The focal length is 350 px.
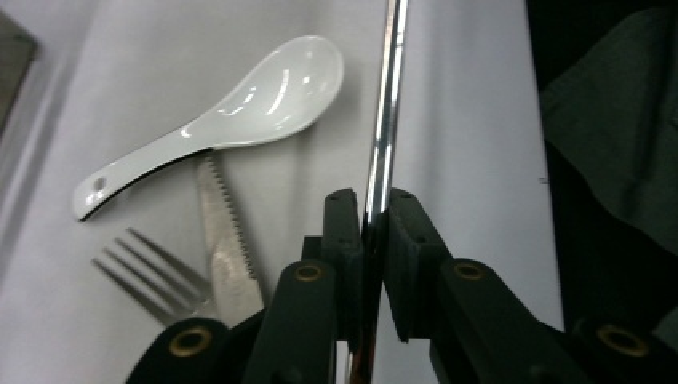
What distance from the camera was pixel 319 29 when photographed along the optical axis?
177mm

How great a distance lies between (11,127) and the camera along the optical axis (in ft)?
0.561

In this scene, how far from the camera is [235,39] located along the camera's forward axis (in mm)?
178

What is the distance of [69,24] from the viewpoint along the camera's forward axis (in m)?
0.189

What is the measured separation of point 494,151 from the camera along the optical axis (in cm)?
15.1

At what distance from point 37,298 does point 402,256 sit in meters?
0.159

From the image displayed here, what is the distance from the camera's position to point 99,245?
0.492 feet

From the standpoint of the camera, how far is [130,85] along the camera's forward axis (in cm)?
17.4

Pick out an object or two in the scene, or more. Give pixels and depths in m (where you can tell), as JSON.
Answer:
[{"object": "rod", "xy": [384, 104]}, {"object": "serrated knife", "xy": [227, 258], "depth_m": 0.140}, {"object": "white ceramic spoon", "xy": [264, 100], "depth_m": 0.159}, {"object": "fork", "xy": [149, 280], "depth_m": 0.144}]

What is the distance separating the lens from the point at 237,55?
175 millimetres

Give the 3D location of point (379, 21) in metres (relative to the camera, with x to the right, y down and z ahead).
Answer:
(0.021, -0.087, 0.176)

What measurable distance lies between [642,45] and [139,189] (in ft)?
1.011

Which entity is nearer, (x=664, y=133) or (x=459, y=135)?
(x=459, y=135)

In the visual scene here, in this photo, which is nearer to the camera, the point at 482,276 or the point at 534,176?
the point at 482,276

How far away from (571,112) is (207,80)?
0.209m

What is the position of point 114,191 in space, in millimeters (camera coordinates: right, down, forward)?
(-95, -1, 146)

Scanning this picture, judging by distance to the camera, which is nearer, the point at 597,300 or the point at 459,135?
the point at 459,135

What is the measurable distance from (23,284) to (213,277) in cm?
8.5
